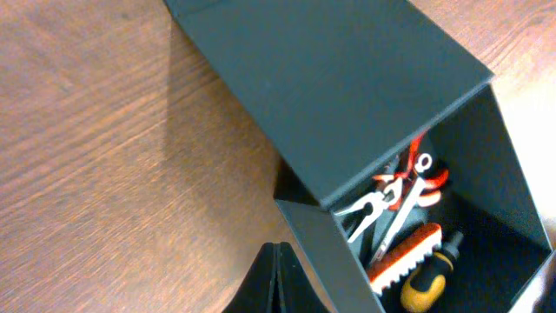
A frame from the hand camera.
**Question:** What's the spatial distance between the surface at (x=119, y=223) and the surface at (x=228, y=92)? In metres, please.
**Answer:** 0.129 m

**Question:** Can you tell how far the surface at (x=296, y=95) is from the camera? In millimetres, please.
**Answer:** 202 mm

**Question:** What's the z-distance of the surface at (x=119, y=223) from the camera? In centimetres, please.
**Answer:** 20.1 cm

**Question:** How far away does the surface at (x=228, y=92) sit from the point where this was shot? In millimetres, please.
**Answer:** 236 mm

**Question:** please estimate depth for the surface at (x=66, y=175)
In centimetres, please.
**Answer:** 19.0 cm

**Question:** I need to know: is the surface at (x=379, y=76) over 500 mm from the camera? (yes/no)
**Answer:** No

